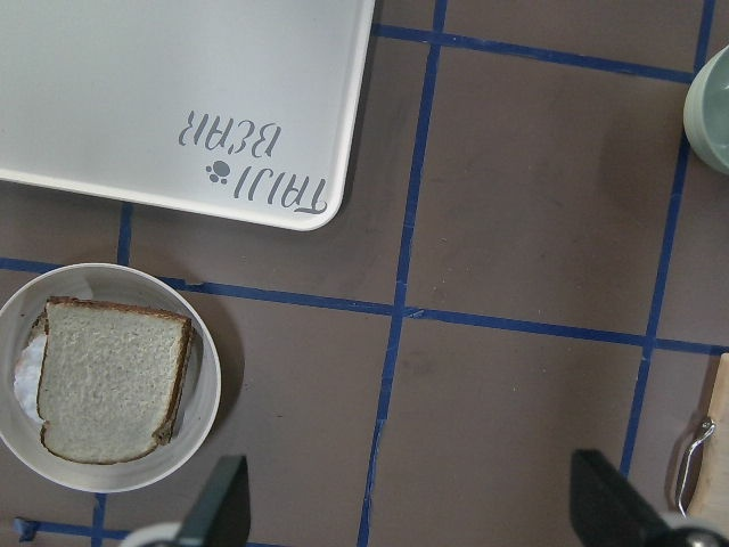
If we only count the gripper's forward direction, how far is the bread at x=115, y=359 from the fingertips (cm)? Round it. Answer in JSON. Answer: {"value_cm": 27}
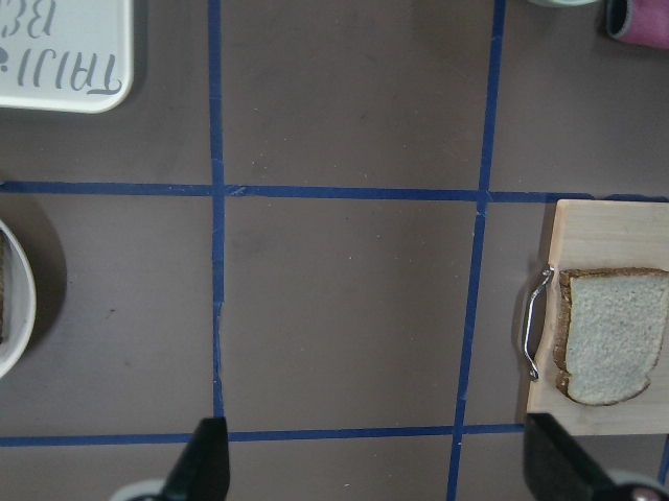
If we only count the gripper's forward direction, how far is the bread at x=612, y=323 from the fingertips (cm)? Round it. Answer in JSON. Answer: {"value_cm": 29}
